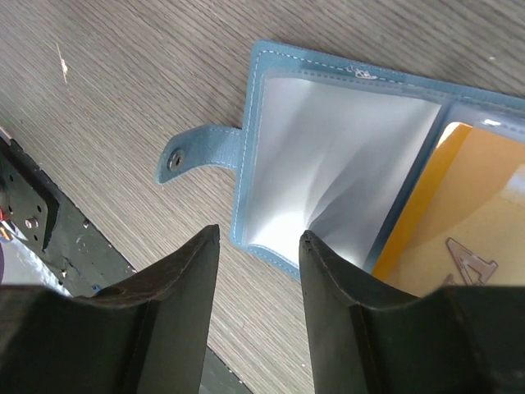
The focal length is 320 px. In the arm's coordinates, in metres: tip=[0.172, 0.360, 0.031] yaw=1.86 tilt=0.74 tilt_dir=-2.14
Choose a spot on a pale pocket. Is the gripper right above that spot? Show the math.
Pale pocket: pixel (328, 164)
Where the gripper would land: (270, 226)
Error right in the image ≈ 0.029 m
Error up in the image ≈ 0.036 m
Image right, in the arm's axes = (cos(yaw), sin(yaw)) = (cos(1.86), sin(1.86)) = (-0.285, 0.958)
Image up, in the arm's axes = (-sin(yaw), cos(yaw)) = (-0.958, -0.285)
Move = error right × image right + error up × image up = 0.029 × (-0.285, 0.958) + 0.036 × (-0.958, -0.285) = (-0.043, 0.018) m
Target = tip + move = (0.172, 0.360) + (-0.043, 0.018) = (0.129, 0.378) m
Length of the move = √((-0.043)² + 0.018²) = 0.047 m
Lined up (within 0.02 m)? 0.047 ≥ 0.02, so no
